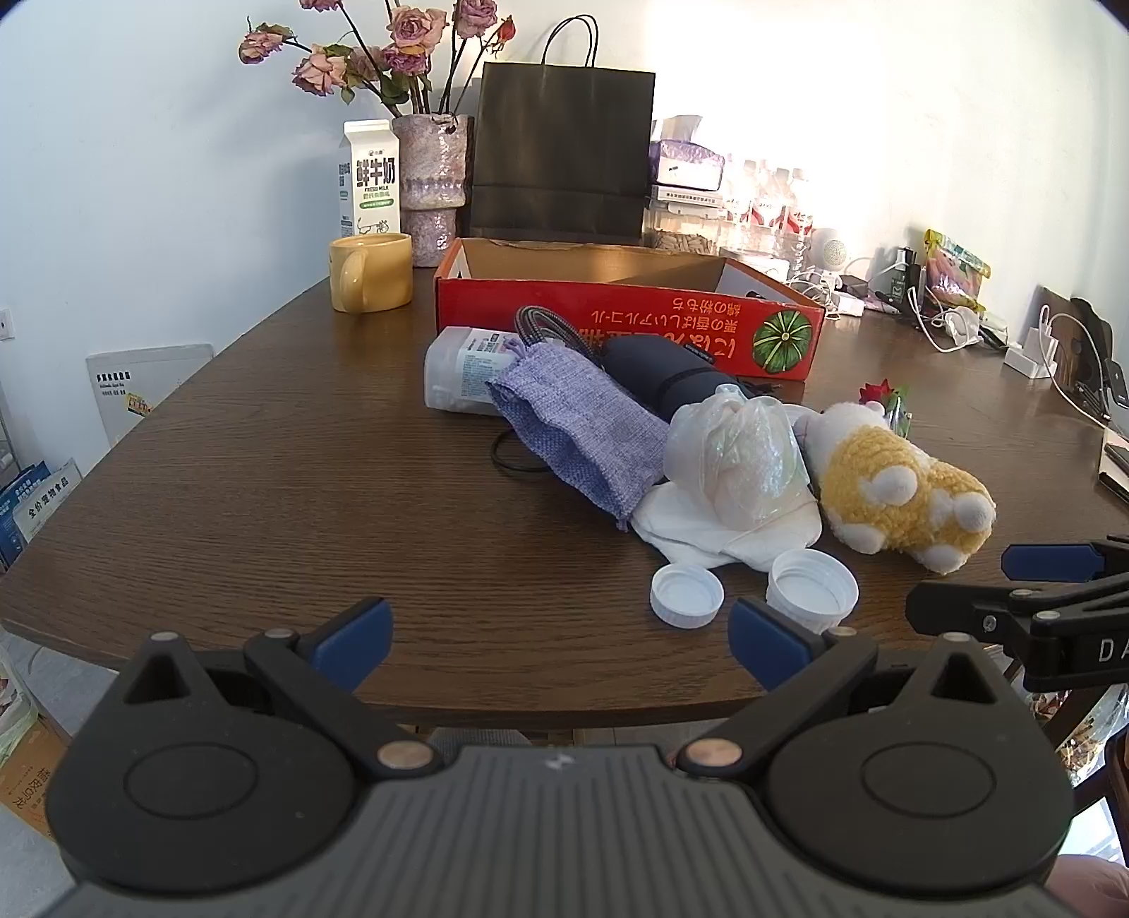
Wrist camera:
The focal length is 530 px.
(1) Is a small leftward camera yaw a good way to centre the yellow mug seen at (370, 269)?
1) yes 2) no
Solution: 1
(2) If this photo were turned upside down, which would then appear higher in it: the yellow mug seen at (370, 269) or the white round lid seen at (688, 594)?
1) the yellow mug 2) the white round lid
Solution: 2
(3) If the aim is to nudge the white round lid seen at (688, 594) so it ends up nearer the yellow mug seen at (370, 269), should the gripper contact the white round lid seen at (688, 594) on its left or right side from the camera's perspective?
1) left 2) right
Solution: 2
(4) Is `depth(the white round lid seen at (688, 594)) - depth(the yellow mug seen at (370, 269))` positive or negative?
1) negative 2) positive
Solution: 1
